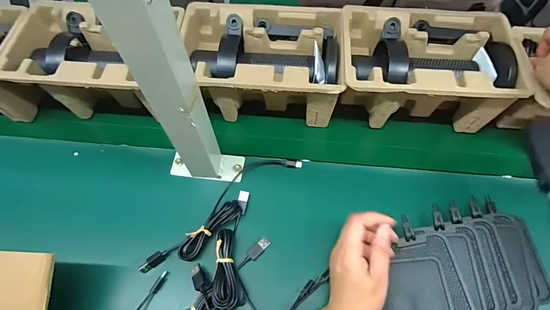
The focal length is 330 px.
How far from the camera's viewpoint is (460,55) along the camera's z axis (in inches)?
17.96

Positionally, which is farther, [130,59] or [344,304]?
[344,304]

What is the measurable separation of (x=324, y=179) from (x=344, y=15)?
8.92 inches

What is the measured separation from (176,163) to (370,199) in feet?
0.905

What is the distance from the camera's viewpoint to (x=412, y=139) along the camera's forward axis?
52.6cm

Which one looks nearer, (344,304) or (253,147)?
(344,304)

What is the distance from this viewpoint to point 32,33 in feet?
1.518

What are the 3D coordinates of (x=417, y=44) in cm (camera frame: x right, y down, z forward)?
(19.5, -15.1, 45.3)

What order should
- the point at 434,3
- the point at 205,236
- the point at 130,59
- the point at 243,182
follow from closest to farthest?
the point at 130,59, the point at 205,236, the point at 243,182, the point at 434,3

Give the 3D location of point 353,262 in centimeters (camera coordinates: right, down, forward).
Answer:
(7.8, 10.8, 32.9)

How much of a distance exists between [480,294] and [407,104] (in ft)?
0.888

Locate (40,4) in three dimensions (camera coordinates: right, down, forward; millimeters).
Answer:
(-331, -213, 466)

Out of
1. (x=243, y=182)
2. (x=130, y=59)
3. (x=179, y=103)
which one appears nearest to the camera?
(x=130, y=59)

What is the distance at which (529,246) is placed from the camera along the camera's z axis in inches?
15.00

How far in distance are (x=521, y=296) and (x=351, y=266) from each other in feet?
0.661

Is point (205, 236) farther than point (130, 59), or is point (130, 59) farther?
point (205, 236)

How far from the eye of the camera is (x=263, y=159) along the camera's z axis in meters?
0.467

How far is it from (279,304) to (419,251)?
19.0 cm

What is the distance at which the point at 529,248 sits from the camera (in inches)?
14.97

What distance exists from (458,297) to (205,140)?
1.098ft

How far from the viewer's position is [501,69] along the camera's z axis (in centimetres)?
42.2

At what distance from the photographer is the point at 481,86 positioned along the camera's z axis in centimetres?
39.9

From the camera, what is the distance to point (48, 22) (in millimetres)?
484
